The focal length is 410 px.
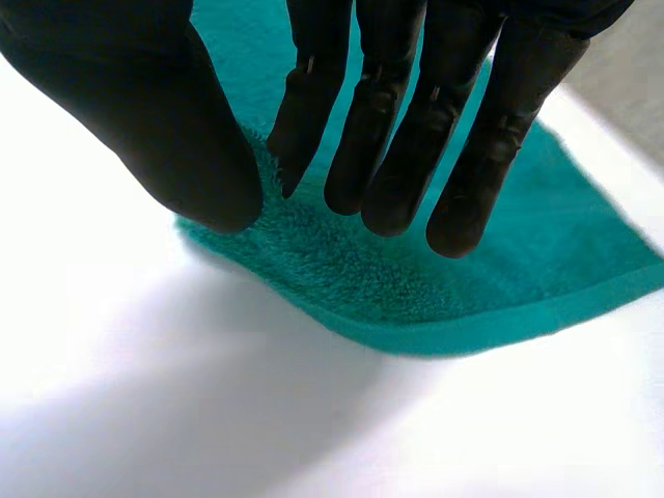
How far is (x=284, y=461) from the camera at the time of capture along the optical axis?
0.130 meters

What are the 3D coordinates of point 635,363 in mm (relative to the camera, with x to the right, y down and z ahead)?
(180, 69, 237)

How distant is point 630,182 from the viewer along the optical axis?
1.472 ft

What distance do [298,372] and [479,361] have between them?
90 millimetres

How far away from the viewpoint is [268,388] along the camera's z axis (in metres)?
0.142

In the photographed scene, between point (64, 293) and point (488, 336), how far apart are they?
179 mm

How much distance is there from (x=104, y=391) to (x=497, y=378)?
6.29 inches

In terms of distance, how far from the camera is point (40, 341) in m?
0.126

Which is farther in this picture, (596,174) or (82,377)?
(596,174)

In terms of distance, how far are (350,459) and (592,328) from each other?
182mm

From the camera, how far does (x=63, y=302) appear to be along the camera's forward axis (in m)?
0.135

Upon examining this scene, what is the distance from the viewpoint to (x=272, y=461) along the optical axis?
0.129 meters

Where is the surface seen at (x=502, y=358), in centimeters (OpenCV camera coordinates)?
(8.4, 5.4, 19.6)

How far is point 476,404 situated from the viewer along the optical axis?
174 millimetres

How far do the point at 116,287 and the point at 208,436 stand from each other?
60 millimetres

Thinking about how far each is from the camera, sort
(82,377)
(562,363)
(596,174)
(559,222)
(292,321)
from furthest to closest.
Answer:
(596,174) > (559,222) > (562,363) > (292,321) > (82,377)

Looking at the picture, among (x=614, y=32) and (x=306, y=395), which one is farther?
(x=614, y=32)

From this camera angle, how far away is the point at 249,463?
12.6 cm

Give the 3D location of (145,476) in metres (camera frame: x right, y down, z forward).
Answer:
(-0.052, 0.066, 0.116)

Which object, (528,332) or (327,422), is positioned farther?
(528,332)

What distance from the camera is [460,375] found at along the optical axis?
179 mm

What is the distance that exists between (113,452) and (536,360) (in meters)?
0.189

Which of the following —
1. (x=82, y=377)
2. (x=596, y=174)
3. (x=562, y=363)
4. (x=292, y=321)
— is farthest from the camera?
(x=596, y=174)
